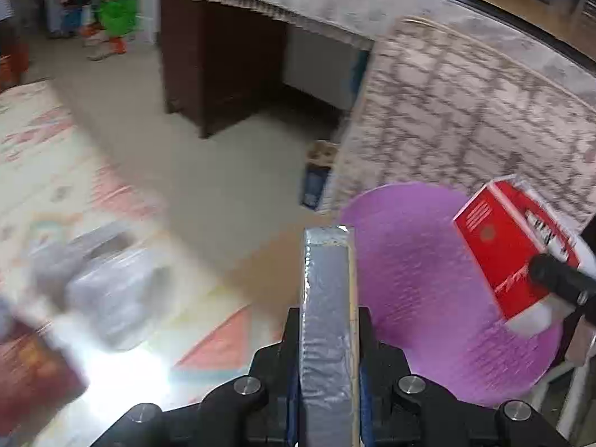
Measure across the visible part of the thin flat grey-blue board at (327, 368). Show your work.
Actual size ≈ 1.6 cm
Edges: (298, 368), (359, 368)
Size in pixels = 359 − 298 = 61 px
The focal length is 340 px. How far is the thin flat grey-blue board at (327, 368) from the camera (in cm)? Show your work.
Depth = focal length × actual size ÷ size in pixels = 340 × 1.6 ÷ 61 = 8.9 cm
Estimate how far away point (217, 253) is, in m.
1.151
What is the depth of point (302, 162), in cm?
154.0
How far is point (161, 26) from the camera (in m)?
1.260
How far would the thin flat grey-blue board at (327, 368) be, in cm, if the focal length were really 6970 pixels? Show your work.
Depth = focal length × actual size ÷ size in pixels = 6970 × 1.6 ÷ 61 = 182.8 cm
